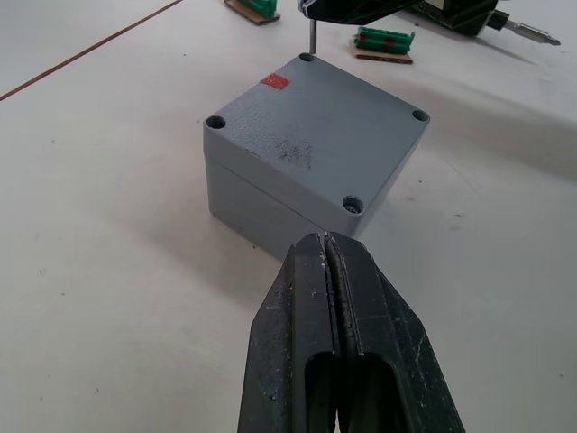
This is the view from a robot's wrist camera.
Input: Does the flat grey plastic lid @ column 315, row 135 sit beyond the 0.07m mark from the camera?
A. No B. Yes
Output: B
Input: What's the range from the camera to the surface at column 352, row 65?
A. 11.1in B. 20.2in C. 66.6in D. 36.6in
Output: A
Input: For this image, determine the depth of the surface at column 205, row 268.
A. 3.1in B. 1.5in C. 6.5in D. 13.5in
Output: C
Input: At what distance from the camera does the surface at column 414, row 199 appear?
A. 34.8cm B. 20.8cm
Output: B
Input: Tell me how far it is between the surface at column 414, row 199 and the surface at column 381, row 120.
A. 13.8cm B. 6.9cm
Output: B
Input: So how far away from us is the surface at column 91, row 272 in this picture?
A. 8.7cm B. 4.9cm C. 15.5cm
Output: C
